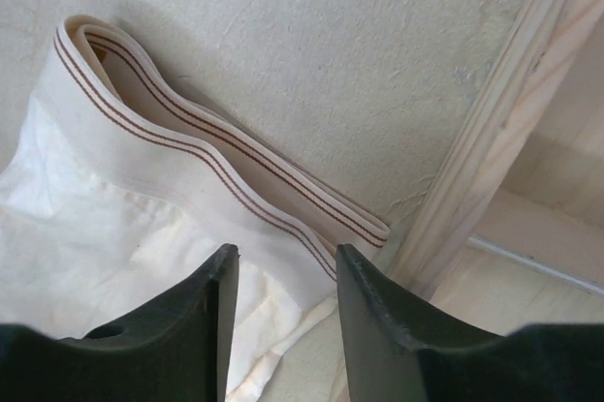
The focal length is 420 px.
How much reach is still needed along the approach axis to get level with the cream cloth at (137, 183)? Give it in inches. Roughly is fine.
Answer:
1 inch
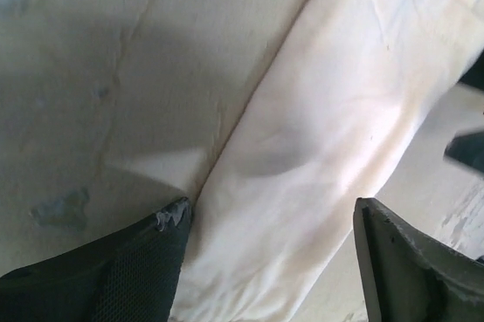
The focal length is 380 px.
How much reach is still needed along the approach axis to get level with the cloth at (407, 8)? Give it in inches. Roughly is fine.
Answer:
3 inches
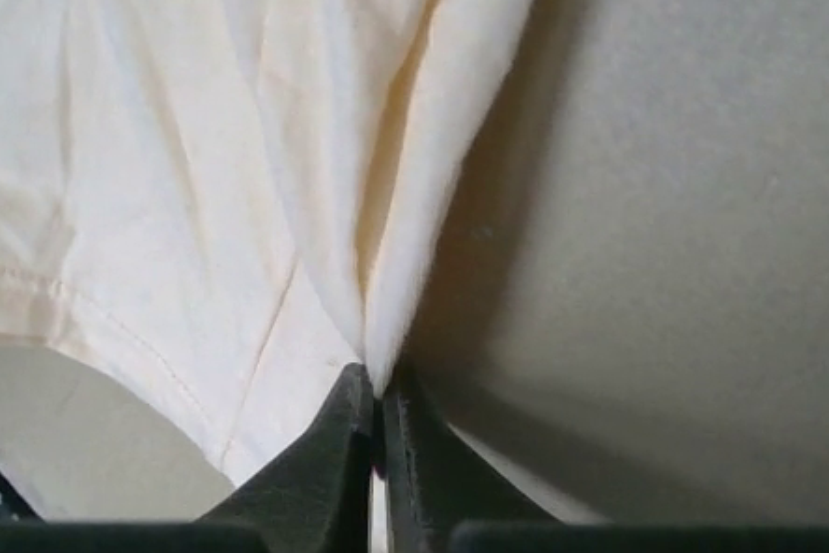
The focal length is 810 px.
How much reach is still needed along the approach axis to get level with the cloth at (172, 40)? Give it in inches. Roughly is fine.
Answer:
2 inches
